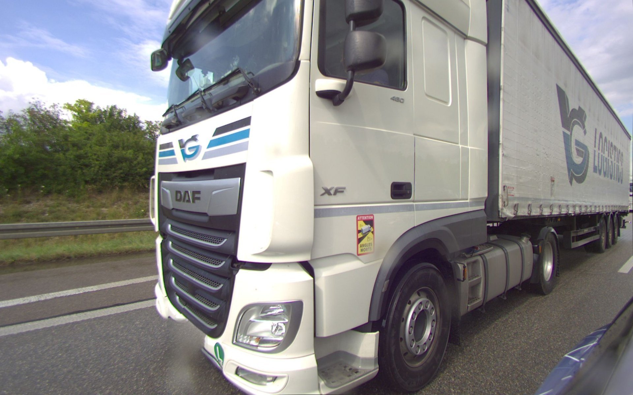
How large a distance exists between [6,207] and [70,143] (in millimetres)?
3497

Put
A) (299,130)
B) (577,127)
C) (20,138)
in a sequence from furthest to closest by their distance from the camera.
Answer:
(20,138), (577,127), (299,130)

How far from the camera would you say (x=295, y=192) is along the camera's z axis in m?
1.81

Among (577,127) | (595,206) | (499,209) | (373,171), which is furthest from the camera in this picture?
(595,206)

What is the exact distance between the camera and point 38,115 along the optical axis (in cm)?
1434

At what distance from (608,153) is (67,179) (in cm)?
1854

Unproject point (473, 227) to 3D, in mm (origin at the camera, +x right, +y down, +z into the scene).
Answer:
(2506, 509, 5097)

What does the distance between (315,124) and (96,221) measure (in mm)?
8043

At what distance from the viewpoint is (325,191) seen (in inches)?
64.3

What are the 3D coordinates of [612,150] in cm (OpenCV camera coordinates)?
(810, -111, 883)

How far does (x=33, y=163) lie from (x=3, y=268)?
8.53 meters

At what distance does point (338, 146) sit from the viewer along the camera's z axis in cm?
176

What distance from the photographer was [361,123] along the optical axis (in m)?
1.89

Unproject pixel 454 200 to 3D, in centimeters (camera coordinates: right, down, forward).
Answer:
(122, 6, 282)

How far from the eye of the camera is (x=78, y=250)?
286 inches

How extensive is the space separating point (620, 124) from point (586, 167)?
17.5ft

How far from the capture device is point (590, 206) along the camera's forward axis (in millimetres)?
6716

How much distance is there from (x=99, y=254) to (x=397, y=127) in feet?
25.4

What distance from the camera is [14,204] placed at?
38.6 ft

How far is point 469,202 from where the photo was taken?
3058 mm

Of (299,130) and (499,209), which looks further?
(499,209)

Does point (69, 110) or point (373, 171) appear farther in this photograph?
point (69, 110)

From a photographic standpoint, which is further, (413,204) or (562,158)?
(562,158)
